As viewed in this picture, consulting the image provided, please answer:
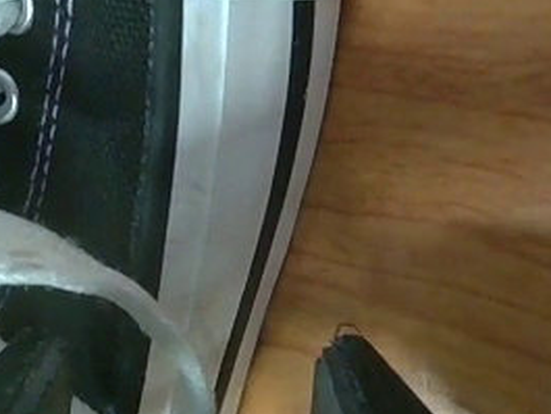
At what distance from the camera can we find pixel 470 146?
97mm

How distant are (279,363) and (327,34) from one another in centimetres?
5.1

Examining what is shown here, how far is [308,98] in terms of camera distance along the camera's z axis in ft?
0.344

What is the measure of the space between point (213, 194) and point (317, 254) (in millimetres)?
22

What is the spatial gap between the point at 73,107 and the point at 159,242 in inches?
0.89

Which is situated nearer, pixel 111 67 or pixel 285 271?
pixel 111 67

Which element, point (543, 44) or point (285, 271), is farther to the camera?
point (285, 271)

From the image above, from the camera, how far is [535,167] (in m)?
0.092

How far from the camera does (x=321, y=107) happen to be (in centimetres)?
11.0

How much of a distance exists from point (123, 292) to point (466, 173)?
0.138 feet

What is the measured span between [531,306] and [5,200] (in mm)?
77

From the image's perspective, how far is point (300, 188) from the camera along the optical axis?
11.4 centimetres

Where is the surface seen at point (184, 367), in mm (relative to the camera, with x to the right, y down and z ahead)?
(-11, 19, 100)

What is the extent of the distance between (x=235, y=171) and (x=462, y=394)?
38mm

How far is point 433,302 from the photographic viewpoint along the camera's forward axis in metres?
0.104

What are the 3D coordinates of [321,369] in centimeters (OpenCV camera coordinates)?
(0.5, 1.7, 9.2)

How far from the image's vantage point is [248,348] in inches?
4.96

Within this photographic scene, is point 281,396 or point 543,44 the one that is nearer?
point 543,44

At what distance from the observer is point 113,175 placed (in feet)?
0.346

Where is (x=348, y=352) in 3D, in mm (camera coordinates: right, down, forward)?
(7, 15, 90)

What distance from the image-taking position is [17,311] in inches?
4.77
